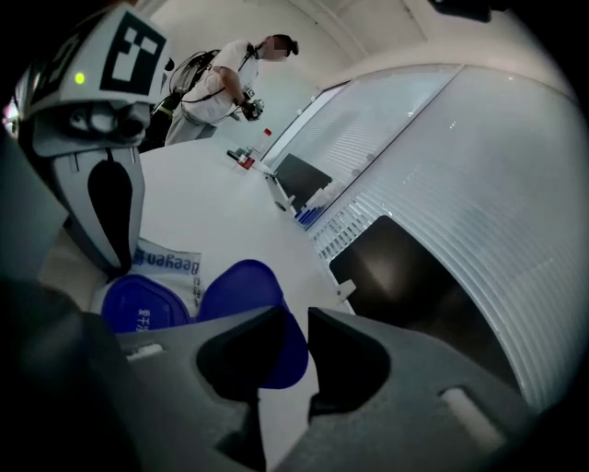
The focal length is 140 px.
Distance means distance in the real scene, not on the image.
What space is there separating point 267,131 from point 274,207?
0.328 m

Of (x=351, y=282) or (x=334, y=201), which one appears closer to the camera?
(x=351, y=282)

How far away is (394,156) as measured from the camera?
1.341 feet

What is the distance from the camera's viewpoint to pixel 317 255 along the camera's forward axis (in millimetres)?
478

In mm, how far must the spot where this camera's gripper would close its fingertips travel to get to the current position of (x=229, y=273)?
60

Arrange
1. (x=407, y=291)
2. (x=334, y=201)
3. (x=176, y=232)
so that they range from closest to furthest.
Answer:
(x=176, y=232) → (x=407, y=291) → (x=334, y=201)

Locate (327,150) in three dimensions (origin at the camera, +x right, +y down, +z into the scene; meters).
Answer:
(0.194, -0.509, 0.750)

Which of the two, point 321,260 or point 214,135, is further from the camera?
point 214,135

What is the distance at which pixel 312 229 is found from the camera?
22.89 inches

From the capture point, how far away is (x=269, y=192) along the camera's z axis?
66.3cm

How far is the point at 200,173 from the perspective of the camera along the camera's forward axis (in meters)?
0.325

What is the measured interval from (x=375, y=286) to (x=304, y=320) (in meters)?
0.201

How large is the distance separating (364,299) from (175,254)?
1.237ft

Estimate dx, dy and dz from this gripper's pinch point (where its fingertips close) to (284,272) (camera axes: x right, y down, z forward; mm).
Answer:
(-13, 22, 169)

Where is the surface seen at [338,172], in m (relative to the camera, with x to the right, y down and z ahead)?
(0.204, -0.295, 0.608)

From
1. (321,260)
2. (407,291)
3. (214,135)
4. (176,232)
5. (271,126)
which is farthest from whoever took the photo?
(271,126)

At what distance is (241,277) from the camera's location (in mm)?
122

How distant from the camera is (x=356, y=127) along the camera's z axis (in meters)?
0.630

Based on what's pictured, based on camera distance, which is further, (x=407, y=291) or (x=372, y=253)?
(x=372, y=253)

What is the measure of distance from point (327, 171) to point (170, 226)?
69.7 centimetres

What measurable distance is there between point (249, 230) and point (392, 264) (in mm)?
345

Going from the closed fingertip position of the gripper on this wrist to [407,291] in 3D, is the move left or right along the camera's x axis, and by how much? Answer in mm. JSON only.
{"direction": "right", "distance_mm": 251}

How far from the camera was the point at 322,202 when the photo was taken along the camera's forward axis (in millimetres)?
544

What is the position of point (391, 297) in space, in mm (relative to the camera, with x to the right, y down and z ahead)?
(218, 140, 261)

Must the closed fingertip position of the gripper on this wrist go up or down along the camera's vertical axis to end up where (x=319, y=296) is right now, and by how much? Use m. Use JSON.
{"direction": "down", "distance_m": 0.083}

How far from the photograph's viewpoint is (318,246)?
515 mm

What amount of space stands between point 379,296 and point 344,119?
1047 mm
